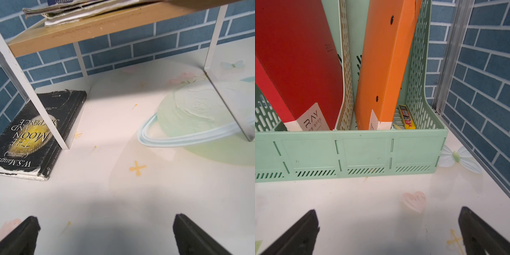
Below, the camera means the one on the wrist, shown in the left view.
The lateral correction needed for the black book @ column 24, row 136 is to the left.
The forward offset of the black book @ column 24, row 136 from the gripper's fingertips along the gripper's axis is 0.194 m.
